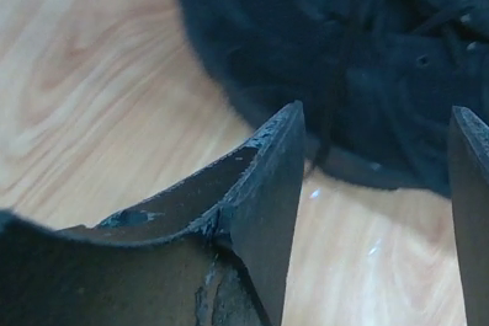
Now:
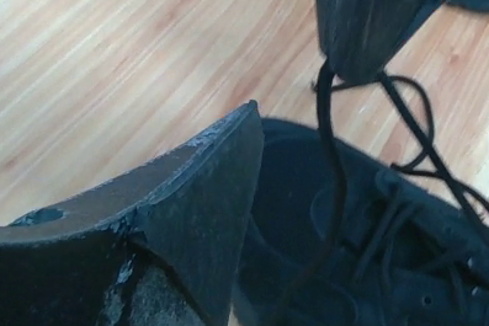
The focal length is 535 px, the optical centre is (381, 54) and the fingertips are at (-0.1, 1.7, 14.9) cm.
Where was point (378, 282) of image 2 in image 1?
[371, 49]
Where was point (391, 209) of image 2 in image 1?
out of view
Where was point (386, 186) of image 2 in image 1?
out of view
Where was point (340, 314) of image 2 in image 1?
[332, 85]
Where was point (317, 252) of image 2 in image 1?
[304, 29]
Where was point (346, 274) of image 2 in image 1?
[336, 45]
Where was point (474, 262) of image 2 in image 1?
[470, 18]
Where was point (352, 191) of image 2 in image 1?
out of view
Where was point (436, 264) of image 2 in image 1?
[430, 25]
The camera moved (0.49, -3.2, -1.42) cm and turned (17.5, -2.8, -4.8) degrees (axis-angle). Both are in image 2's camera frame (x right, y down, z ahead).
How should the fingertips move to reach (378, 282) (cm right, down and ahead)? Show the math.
Match in image 1: (371, 49)
Lens distortion: small
With the camera's turn undone = (371, 49) rotated by (-17.5, 2.8, 4.8) degrees = (391, 217)
Shift in y = 217 - 282 = -65 px
Pixels from centre = 217 - 54 = 163 px
Depth = (focal length × move down - pixels from centre × move ahead) / shift = (535 × (-3.2) - 163 × (-1.42)) / (-65) = (-1712 - (-231.46)) / (-65) = -1480.54 / (-65) = 22.8 cm
Right of the camera = (x - centre x) × depth / focal length = (378 - 381) × 22.8 / 535 = -0.1 cm
Down from the camera = (y - centre y) × depth / focal length = (282 - 54) × 22.8 / 535 = 9.7 cm
From the fingertips = (right, down, depth) - fingertips = (-0.1, 9.7, 22.8) - (-0.1, 1.7, 14.9) = (0.0, 8.0, 7.9) cm
Between the fingers? no
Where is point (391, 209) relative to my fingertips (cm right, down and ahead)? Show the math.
Match in image 1: out of view, so can't triangulate
Depth by eye ≈ 22.9 cm
Right of the camera = (x - centre x) × depth / focal length = (391 - 381) × 22.9 / 535 = 0.4 cm
Down from the camera = (y - centre y) × depth / focal length = (209 - 54) × 22.9 / 535 = 6.6 cm
From the fingertips = (right, down, depth) - fingertips = (0.4, 6.6, 22.9) - (-0.1, 1.7, 14.9) = (0.5, 4.9, 8.0) cm
Between the fingers? no
